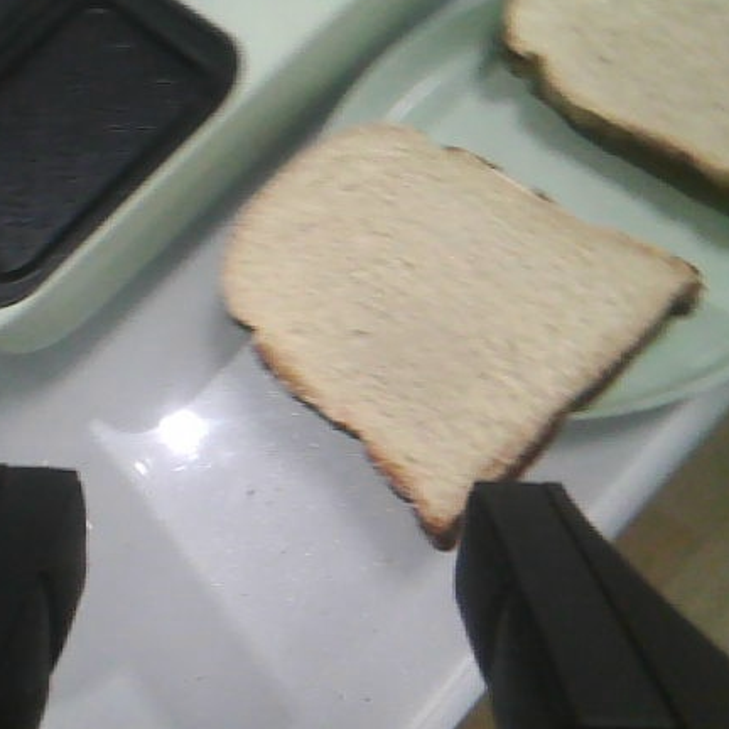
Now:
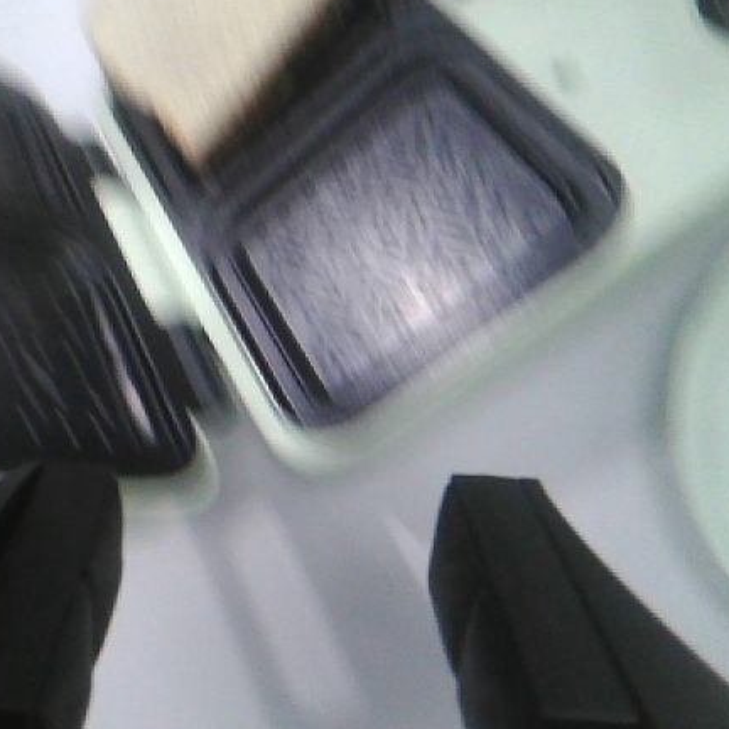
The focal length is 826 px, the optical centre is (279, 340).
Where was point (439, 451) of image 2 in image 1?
[134, 345]
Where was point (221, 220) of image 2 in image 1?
out of view
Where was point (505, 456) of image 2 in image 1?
[191, 334]
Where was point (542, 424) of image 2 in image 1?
[220, 299]
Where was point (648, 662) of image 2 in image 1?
on the gripper
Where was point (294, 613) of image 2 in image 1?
hidden
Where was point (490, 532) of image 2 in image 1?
on the gripper
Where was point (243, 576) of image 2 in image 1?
out of view
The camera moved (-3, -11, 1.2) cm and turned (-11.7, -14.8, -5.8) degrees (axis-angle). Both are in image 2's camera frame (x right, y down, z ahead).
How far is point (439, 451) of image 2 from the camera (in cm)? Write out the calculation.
In image 1: (134, 345)
Lens distortion: small
Without the rotation = (134, 345) rotated by (11.7, 14.8, 5.8) degrees = (358, 170)
Parallax in y = 170 - 451 = -281 px
Pixels from centre = 170 - 340 = -170 px
Depth = (focal length * move down - pixels from centre * move ahead) / parallax = (826 * (-11) - (-170) * 1.2) / (-281) = (-9086 - (-204)) / (-281) = -8882 / (-281) = 31.6 cm
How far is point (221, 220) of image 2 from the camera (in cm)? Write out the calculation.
In image 1: out of view, so can't triangulate
Depth ≈ 33.2 cm
